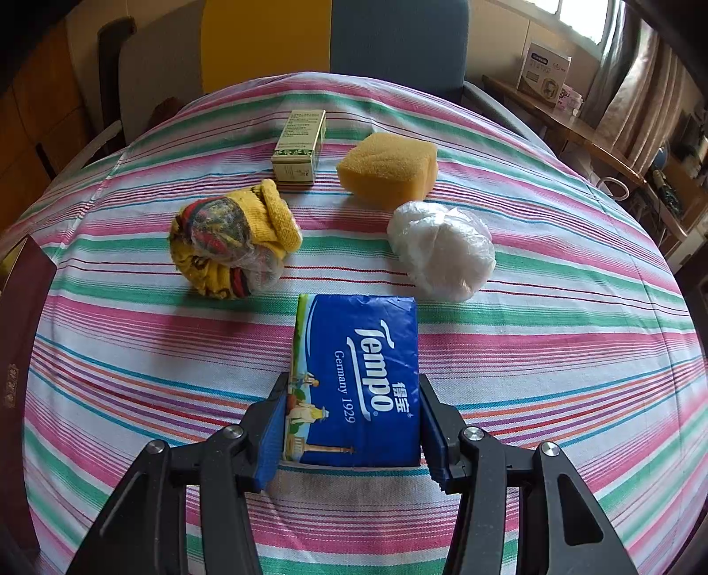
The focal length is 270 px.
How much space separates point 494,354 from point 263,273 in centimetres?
13.2

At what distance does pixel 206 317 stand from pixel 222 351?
0.02m

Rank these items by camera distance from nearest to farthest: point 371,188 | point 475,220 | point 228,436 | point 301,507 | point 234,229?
1. point 228,436
2. point 301,507
3. point 234,229
4. point 475,220
5. point 371,188

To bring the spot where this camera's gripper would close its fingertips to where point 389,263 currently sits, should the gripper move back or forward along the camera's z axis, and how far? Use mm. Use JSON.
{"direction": "forward", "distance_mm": 34}

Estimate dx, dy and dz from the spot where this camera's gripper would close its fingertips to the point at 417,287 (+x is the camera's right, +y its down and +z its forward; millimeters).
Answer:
(37, -50, 25)

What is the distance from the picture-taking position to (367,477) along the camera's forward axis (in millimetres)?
104

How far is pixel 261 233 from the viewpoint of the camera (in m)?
0.12

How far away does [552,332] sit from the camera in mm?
145

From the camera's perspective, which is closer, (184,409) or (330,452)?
(330,452)

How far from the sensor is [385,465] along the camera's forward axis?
89 millimetres

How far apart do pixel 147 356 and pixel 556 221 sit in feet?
1.15

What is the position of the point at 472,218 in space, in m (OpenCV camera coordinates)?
(0.069, -0.053, 0.139)

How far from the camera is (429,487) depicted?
102 millimetres

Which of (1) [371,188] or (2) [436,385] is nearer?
(2) [436,385]

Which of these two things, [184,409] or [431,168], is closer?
[184,409]

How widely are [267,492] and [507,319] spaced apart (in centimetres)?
16.1

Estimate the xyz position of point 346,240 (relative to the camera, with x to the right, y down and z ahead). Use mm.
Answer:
(-4, -44, 171)

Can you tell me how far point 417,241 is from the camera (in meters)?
0.14

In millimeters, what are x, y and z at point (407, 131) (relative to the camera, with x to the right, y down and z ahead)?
(57, -184, 234)

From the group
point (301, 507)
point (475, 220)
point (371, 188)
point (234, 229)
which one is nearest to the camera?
point (301, 507)

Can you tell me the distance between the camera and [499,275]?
0.17 meters

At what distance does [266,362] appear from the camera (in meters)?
0.13

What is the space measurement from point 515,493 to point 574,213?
0.951ft

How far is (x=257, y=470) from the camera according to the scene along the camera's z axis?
0.213 feet

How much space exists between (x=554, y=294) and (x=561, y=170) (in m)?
0.27

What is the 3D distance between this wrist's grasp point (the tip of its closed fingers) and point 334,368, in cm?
3.1

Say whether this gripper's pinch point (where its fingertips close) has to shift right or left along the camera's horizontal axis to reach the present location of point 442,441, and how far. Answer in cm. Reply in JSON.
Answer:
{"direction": "right", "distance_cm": 2.7}
